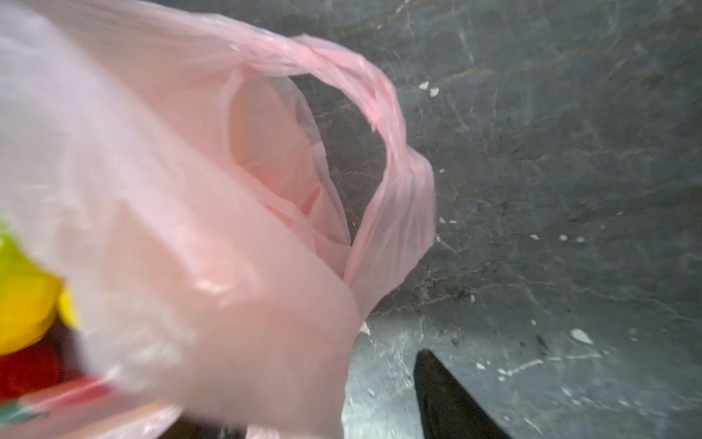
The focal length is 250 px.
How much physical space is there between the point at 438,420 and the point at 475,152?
0.419ft

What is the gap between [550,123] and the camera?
138 mm

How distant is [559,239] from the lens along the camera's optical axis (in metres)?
0.132

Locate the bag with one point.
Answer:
(190, 228)

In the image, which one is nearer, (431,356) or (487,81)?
(431,356)

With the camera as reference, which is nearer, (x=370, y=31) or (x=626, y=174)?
(x=626, y=174)

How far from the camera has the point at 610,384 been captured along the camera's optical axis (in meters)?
0.122

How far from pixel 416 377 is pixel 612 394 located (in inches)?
4.41

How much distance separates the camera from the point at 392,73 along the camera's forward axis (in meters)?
0.158

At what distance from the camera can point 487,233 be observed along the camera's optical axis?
139 mm

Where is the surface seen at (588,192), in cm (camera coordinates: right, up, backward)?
(13.6, 1.4, -13.1)

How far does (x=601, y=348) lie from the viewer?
124 mm

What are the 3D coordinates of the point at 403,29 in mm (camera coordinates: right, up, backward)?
(45, 116, -160)

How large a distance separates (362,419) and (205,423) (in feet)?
0.363

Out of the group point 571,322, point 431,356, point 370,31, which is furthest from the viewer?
point 370,31

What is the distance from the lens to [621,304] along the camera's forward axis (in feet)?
0.407

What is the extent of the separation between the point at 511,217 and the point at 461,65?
9.1 centimetres

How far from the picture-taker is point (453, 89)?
0.493ft
